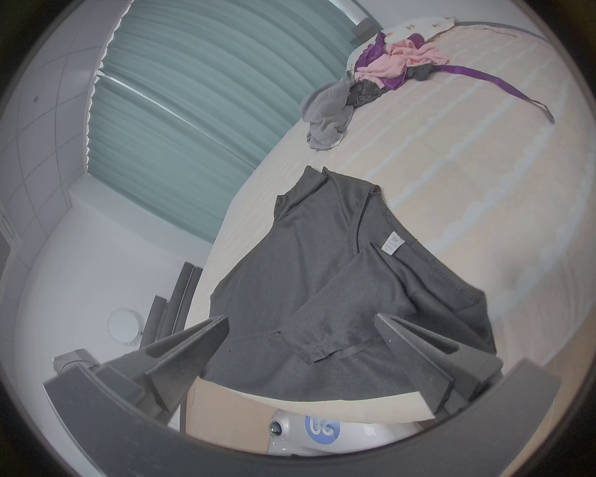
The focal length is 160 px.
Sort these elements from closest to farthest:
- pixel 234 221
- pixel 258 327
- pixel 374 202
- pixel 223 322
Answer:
pixel 223 322 < pixel 374 202 < pixel 258 327 < pixel 234 221

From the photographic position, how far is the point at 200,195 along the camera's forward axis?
6.304ft

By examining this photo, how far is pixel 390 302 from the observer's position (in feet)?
0.417

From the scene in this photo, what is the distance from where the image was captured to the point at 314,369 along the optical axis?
0.147m

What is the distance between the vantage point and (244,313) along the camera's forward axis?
320 millimetres

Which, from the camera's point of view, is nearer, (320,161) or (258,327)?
(258,327)

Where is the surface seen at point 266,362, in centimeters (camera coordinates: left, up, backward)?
(4.7, -19.0, -20.7)

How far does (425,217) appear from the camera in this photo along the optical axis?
0.459 feet

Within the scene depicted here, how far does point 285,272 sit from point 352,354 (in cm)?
17.3

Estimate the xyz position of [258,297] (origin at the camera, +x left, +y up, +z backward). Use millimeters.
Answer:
(77, -117, -305)

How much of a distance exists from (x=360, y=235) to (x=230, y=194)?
2.052 meters

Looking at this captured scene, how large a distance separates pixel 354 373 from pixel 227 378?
12.22 inches

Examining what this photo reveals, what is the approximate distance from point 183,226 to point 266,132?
197.7 centimetres

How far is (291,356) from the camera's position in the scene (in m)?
0.180

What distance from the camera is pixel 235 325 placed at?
1.067 feet

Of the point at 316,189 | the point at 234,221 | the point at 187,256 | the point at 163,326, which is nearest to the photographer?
the point at 316,189

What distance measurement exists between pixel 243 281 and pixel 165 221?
266.4cm

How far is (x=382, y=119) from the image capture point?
10.57 inches

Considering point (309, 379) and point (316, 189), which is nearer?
point (309, 379)

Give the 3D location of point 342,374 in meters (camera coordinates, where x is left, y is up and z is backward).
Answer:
(-0.043, -0.131, -0.123)

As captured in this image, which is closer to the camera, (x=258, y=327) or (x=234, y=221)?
(x=258, y=327)

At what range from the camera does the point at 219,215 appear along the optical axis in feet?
7.120

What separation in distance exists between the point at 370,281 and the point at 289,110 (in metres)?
1.688
